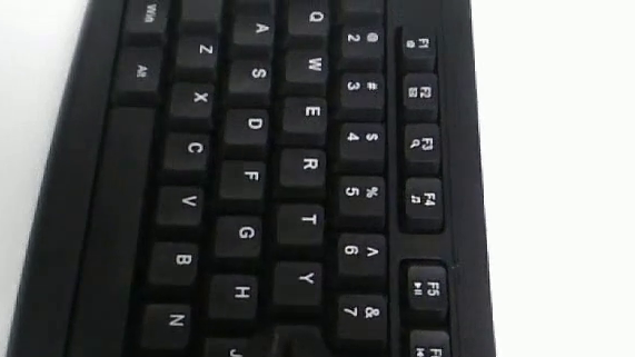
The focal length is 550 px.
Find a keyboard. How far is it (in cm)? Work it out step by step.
Location: (263, 167)
Edges: (24, 269), (483, 235)
Size in the image = sqrt((483 - 24)^2 + (269 - 235)^2) = 460 px
Physical size ≈ 14.4 cm
Depth = focal length * physical size / size in the image = 550 * 14.4 / 460 = 17.2 cm
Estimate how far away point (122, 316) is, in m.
0.162
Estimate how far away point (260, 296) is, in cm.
16.3
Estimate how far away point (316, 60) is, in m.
0.187
